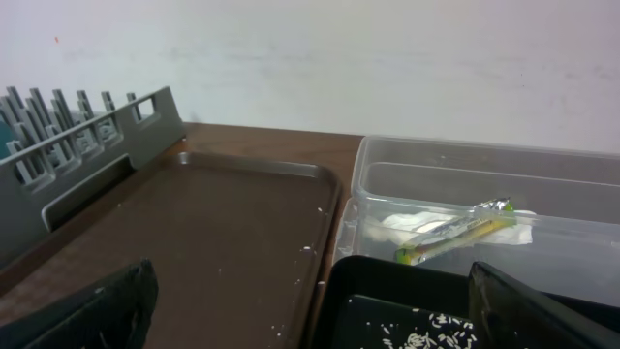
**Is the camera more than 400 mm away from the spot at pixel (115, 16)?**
Yes

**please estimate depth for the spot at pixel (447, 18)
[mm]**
Approximately 489 mm.

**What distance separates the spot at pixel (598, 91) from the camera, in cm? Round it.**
Roughly 49 cm from the viewpoint.

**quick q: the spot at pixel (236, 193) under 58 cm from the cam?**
Yes

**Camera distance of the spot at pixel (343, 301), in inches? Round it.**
Its depth is about 11 in.

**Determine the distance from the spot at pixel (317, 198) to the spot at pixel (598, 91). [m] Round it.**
Just about 0.47 m.

